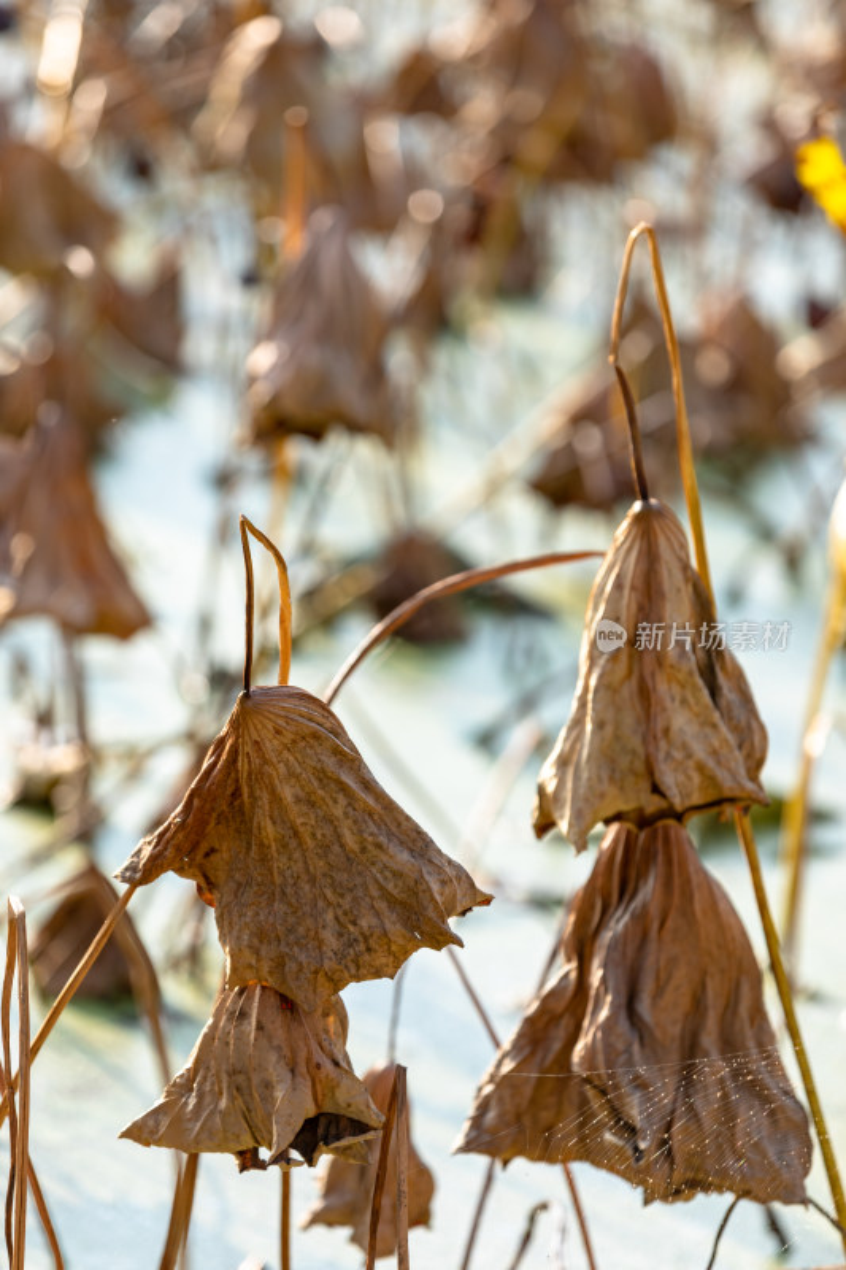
Prompt: Depth to the thin dry stalk at (x=678, y=383), please. I need it in feet.
Response: ~5.8 feet

Prompt: Depth to the spot at (x=289, y=927), please. I need it in feet.
Response: ~5.3 feet

Prompt: Give me the depth of the spot at (x=303, y=1058). I need it in feet.
Response: ~5.4 feet

Prompt: How far away from the viewer does the spot at (x=210, y=845) sit (feet)?
Response: ~5.3 feet

